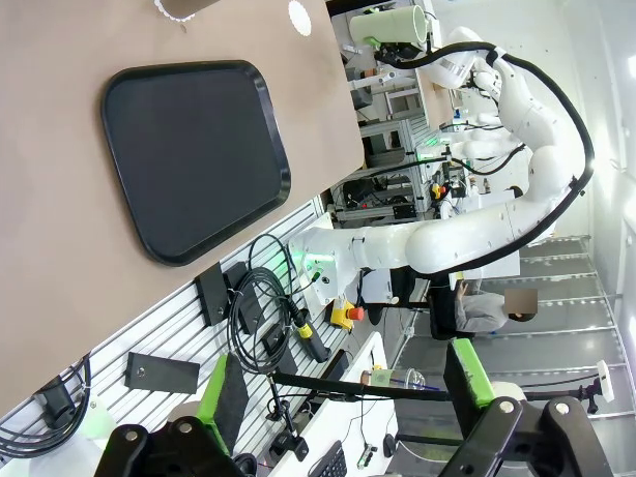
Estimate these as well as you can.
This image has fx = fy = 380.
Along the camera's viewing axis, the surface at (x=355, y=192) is 2939 mm out.
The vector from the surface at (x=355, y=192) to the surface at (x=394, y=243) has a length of 2075 mm.
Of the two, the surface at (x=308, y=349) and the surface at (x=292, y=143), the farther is the surface at (x=308, y=349).
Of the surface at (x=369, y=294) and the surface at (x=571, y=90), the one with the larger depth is the surface at (x=571, y=90).
